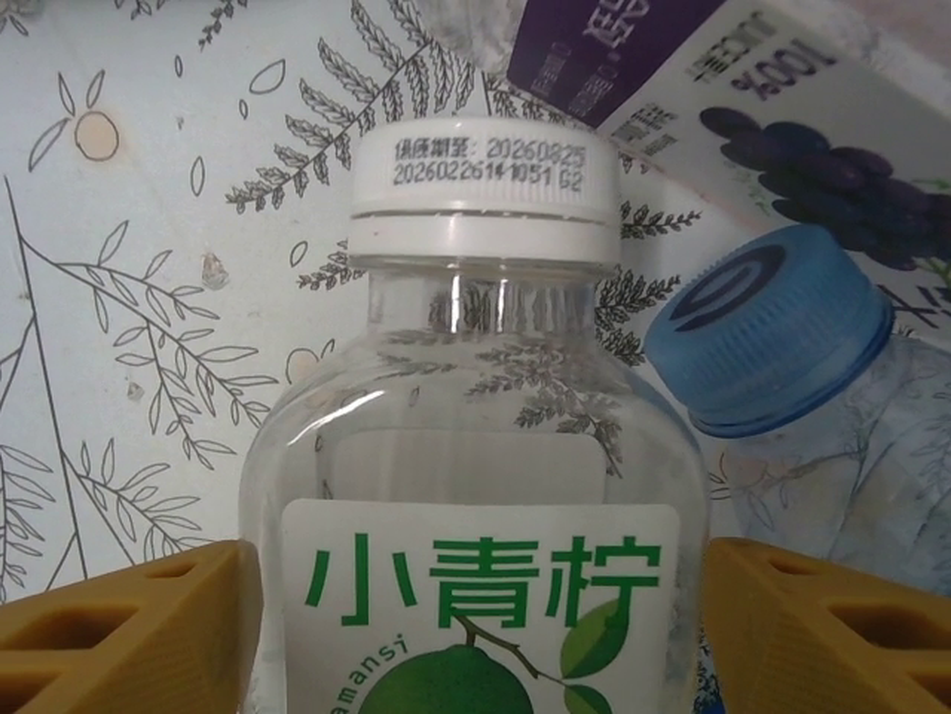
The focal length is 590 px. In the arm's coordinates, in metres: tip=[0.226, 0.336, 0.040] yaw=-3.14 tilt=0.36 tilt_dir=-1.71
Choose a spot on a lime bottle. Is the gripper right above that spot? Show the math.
Lime bottle: pixel (476, 446)
Where the gripper would land: (480, 569)
Offset right in the picture ≈ -0.001 m
Offset up in the picture ≈ 0.025 m
Picture right, in the arm's axes = (cos(yaw), sin(yaw)) = (cos(-3.14), sin(-3.14)) = (-1.000, -0.002)
Picture up, in the arm's axes = (-sin(yaw), cos(yaw)) = (0.002, -1.000)
Move = offset right × picture right + offset up × picture up = -0.001 × (-1.000, -0.002) + 0.025 × (0.002, -1.000) = (0.001, -0.025) m
New position = tip + move = (0.226, 0.336) + (0.001, -0.025) = (0.227, 0.311) m
Distance to move = √(0.001² + (-0.025)²) = 0.025 m
Lined up (within 0.02 m)? 0.025 ≥ 0.02, so no
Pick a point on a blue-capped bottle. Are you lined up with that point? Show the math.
Blue-capped bottle: pixel (773, 342)
Where the gripper would land: (480, 569)
Offset right in the picture ≈ 0.039 m
Offset up in the picture ≈ 0.037 m
Picture right, in the arm's axes = (cos(yaw), sin(yaw)) = (cos(-3.14), sin(-3.14)) = (-1.000, -0.002)
Picture up, in the arm's axes = (-sin(yaw), cos(yaw)) = (0.002, -1.000)
Move = offset right × picture right + offset up × picture up = 0.039 × (-1.000, -0.002) + 0.037 × (0.002, -1.000) = (-0.039, -0.037) m
New position = tip + move = (0.226, 0.336) + (-0.039, -0.037) = (0.187, 0.299) m
Distance to move = √((-0.039)² + (-0.037)²) = 0.054 m
Lined up (within 0.02 m)? 0.054 ≥ 0.02, so no
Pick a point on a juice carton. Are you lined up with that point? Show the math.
Juice carton: pixel (773, 104)
Where the gripper would land: (480, 569)
Offset right in the picture ≈ 0.035 m
Offset up in the picture ≈ 0.066 m
Picture right, in the arm's axes = (cos(yaw), sin(yaw)) = (cos(-3.14), sin(-3.14)) = (-1.000, -0.002)
Picture up, in the arm's axes = (-sin(yaw), cos(yaw)) = (0.002, -1.000)
Move = offset right × picture right + offset up × picture up = 0.035 × (-1.000, -0.002) + 0.066 × (0.002, -1.000) = (-0.035, -0.066) m
New position = tip + move = (0.226, 0.336) + (-0.035, -0.066) = (0.191, 0.270) m
Distance to move = √((-0.035)² + (-0.066)²) = 0.075 m
Lined up (within 0.02 m)? 0.075 ≥ 0.02, so no
